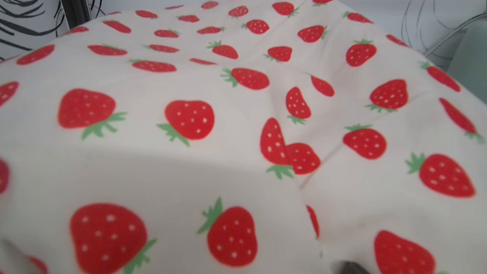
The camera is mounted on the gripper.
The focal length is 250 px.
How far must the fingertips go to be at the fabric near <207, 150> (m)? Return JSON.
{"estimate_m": 0.045}
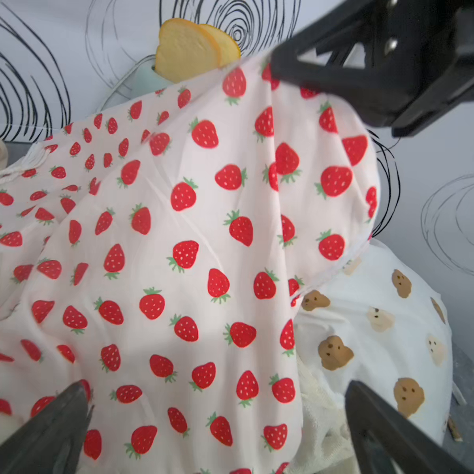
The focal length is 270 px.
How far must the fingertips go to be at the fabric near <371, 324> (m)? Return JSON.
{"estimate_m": 0.288}
